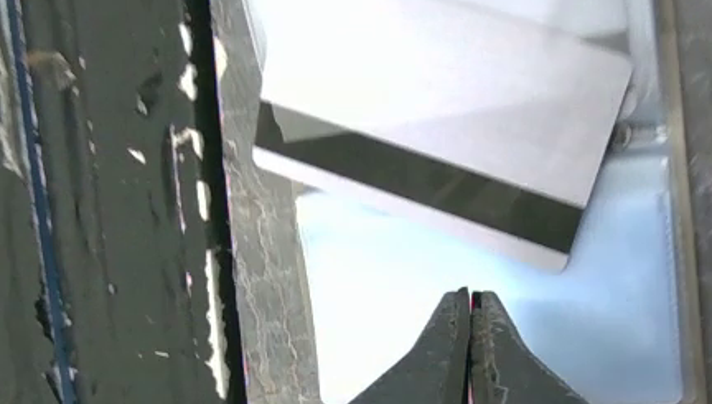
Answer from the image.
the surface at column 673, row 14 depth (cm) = 15.5
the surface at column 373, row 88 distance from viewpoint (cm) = 18.9
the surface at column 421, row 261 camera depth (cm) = 19.1
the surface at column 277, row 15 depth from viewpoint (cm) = 19.8
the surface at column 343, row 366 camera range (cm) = 20.7
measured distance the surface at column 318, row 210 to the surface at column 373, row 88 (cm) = 3.8
